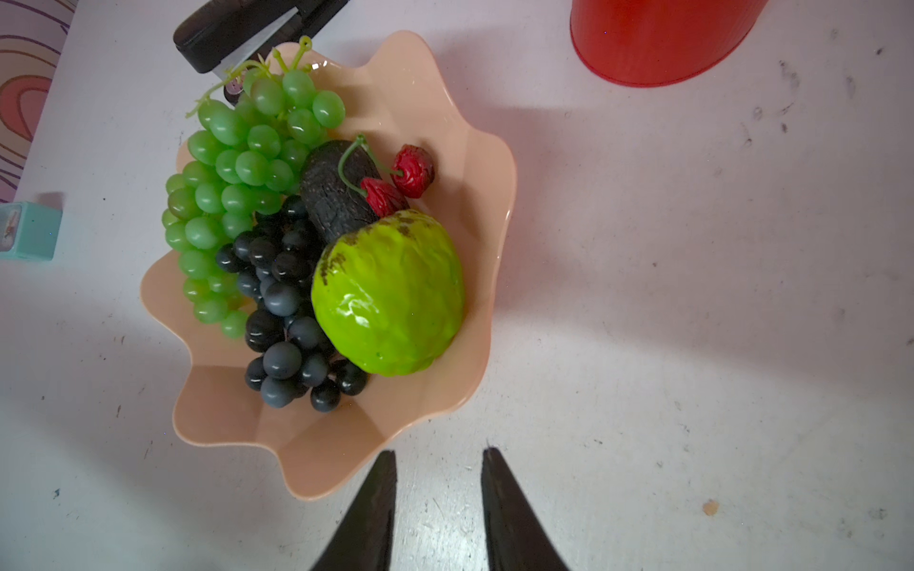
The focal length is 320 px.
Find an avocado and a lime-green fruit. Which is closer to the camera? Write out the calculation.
Avocado: pixel (331, 198), depth ≈ 19.1 cm
Lime-green fruit: pixel (391, 296), depth ≈ 13.2 cm
Comparison: 13.2 < 19.1
Answer: lime-green fruit
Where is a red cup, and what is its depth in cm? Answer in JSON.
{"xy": [652, 39], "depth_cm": 17.3}
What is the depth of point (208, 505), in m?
0.26
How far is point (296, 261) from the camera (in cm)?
19.0
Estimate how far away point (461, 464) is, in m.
0.20
